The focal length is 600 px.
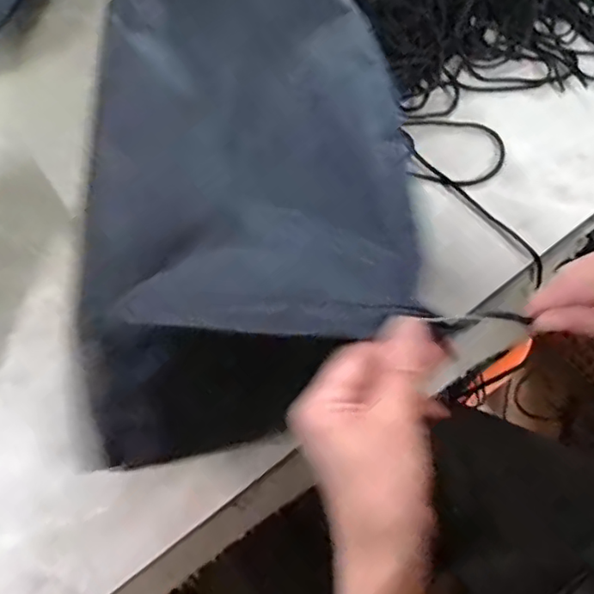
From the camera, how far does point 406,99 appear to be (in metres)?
0.511

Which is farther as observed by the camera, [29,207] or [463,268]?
[29,207]

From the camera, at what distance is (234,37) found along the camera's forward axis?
468mm

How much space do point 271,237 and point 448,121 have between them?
0.216 meters

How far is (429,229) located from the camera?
0.463m

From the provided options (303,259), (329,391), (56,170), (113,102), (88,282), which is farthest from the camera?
(56,170)

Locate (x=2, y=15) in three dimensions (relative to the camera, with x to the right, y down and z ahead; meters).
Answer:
(-0.268, -0.257, 0.555)

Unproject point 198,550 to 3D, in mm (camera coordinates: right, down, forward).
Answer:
(-72, 187, 463)

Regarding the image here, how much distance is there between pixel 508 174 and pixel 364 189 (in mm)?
159

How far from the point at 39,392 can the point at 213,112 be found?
0.239 m

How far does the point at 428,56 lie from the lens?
0.505 metres

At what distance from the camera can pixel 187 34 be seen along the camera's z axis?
47.2 cm

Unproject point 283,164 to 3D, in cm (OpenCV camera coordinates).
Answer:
(-1.0, -9.7, 43.4)

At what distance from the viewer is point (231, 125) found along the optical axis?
460 millimetres

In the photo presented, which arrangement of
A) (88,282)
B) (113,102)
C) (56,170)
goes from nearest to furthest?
(88,282), (113,102), (56,170)

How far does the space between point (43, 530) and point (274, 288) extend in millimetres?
226

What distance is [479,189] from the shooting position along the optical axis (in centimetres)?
47.0

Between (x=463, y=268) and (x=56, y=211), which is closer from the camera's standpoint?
(x=463, y=268)

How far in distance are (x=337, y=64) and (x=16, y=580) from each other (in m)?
0.415

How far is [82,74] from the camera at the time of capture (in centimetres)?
54.5

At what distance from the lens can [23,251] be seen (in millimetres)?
494

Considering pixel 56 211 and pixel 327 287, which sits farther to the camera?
pixel 56 211

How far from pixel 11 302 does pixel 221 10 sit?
28.0 centimetres
